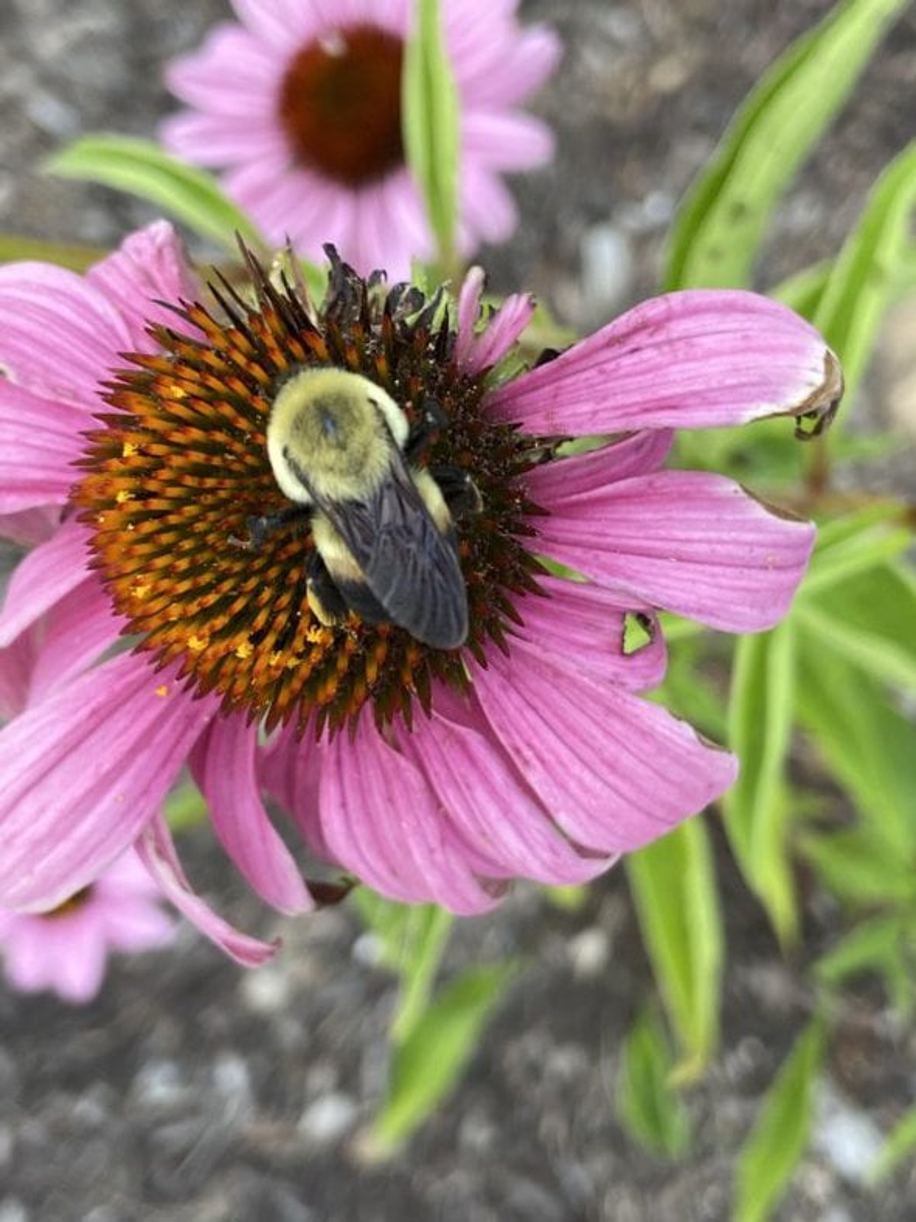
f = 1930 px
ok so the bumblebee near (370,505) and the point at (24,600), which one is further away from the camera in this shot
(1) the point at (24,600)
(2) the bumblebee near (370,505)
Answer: (1) the point at (24,600)
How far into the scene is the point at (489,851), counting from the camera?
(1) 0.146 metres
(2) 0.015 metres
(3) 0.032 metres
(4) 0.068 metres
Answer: (1) 0.146 metres
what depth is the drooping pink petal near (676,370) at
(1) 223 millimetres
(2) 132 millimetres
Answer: (2) 132 millimetres
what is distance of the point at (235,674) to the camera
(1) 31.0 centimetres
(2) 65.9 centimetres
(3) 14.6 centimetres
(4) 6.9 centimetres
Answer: (3) 14.6 centimetres
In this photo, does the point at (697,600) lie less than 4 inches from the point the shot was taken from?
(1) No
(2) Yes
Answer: (1) No
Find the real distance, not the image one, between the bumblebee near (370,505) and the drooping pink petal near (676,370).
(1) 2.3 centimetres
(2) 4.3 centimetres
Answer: (1) 2.3 centimetres
